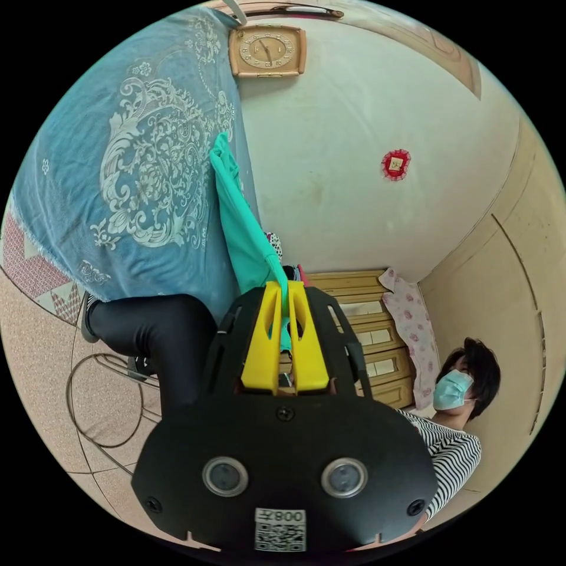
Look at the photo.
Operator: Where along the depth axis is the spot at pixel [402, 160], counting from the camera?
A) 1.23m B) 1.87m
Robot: A
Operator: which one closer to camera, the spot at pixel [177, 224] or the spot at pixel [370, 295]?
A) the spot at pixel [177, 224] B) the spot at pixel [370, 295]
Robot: A
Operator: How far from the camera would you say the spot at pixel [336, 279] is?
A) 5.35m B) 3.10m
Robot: B
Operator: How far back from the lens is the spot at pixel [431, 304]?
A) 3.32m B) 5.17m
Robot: A
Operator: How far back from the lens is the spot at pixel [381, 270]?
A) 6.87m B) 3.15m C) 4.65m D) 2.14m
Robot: B
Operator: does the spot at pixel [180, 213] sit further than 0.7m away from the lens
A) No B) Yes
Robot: A
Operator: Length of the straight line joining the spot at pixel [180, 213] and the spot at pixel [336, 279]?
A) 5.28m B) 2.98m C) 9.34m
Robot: B
